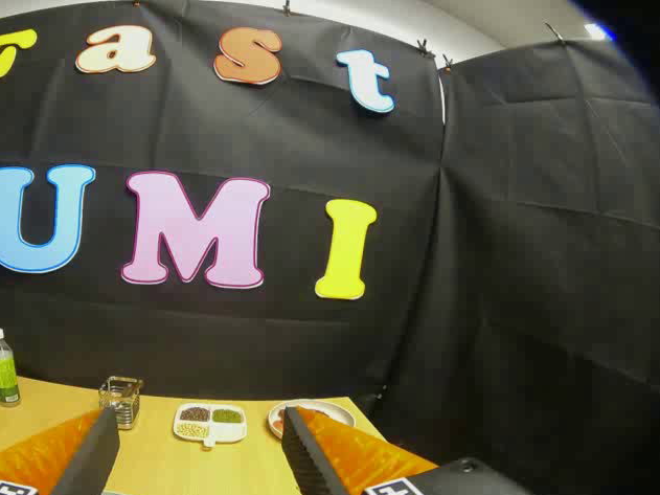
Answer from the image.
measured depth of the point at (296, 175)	893 mm
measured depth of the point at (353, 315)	970 mm
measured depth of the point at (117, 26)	681 mm
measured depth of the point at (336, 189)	942 mm
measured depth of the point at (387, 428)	1037 mm
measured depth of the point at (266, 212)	857 mm
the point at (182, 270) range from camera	765 mm
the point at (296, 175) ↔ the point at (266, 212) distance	146 mm
